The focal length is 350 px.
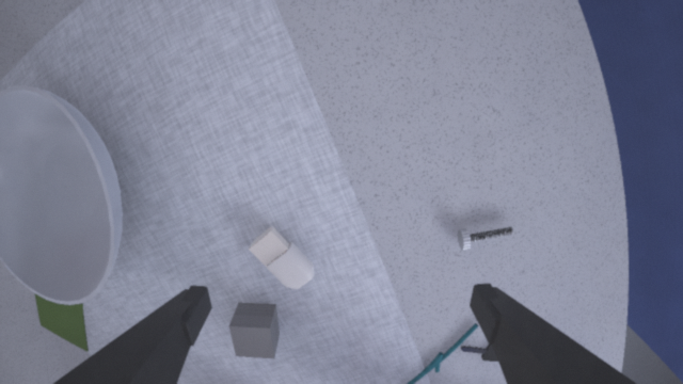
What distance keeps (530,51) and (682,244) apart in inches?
17.15

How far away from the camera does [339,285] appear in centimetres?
25.0

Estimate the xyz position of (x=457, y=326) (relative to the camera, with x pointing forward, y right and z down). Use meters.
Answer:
(0.266, 0.095, 0.111)

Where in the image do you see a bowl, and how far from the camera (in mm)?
(56,197), 222 mm

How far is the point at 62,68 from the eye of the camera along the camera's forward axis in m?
0.20

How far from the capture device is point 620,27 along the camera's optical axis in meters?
0.32

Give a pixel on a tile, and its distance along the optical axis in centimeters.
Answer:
(63, 321), 26.2 centimeters

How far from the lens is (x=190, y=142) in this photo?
21.7 centimetres

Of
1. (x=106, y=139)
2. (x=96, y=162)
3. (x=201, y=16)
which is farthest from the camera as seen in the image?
(x=106, y=139)

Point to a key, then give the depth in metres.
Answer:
[483,352], 0.273 metres

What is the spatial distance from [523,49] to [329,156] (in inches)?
5.91

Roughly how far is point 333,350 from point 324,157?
159 millimetres

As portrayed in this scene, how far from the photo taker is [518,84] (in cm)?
20.9

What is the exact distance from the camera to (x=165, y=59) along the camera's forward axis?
20.0 cm

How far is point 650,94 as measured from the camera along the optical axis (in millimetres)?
325

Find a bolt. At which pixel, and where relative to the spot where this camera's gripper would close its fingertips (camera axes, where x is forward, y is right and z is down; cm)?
[467, 238], offset (10.1, 8.6, -0.9)

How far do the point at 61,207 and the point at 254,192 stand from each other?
0.17m

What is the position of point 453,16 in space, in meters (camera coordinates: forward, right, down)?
(0.196, 0.070, -0.111)

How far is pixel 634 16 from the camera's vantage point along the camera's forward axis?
0.950 feet

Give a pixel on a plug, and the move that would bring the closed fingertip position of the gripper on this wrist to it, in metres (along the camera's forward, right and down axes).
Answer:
[283, 259], offset (0.101, -0.038, 0.004)

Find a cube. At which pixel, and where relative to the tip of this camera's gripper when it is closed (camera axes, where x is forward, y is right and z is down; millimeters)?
(255, 330), offset (101, -59, 55)

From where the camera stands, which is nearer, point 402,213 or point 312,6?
point 312,6

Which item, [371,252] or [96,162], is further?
[371,252]
